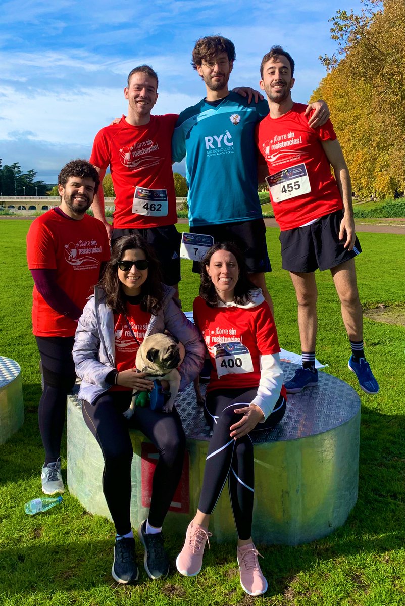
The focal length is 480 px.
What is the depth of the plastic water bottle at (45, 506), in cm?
318.0
